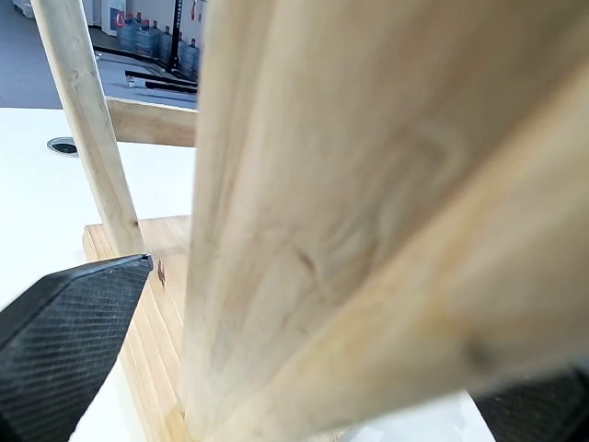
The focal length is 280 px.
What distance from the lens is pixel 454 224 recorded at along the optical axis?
0.268 feet

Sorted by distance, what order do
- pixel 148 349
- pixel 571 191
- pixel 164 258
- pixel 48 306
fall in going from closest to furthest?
pixel 48 306 < pixel 571 191 < pixel 148 349 < pixel 164 258

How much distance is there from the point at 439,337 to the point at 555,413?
3.0 cm

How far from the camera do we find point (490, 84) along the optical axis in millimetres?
77

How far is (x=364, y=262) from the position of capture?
82 millimetres

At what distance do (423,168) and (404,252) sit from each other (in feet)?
0.08

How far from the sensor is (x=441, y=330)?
0.07m

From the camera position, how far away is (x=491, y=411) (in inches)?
2.59

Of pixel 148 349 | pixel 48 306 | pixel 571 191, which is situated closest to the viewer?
pixel 48 306

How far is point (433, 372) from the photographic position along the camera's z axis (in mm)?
78

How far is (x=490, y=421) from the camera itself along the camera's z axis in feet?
0.21

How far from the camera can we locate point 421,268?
8.1cm

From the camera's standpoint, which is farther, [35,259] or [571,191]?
[35,259]

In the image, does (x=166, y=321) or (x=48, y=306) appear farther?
(x=166, y=321)

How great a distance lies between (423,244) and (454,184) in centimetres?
1.9

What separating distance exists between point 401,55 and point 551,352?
0.285 ft

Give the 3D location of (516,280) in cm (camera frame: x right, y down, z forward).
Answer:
(6.0, 1.1, 7.6)

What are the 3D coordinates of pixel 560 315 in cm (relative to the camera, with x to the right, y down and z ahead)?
(6.4, 1.8, 6.7)

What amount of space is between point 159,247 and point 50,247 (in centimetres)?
9.3

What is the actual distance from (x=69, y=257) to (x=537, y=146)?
1.046ft

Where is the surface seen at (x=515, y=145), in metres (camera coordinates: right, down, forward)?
(0.062, -0.027, 0.078)

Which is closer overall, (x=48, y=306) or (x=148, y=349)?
(x=48, y=306)

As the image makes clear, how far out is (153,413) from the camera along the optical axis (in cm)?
15.5
